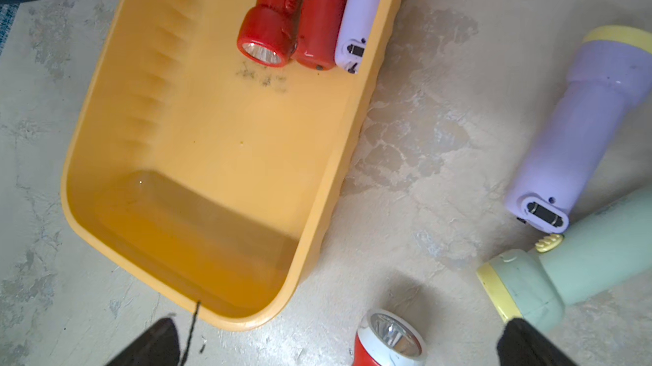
If one arm comes in from the left edge of the photo and another from the right, which arm is nearer to the box @ (201, 147), right or left?
left
If the box @ (201, 147) were pushed to the right in the image, would it end up nearer the photo's centre?
yes
Relative to the pale green flashlight @ (616, 250), which way, right or left in the camera view, is the gripper's sideways misalignment?
left
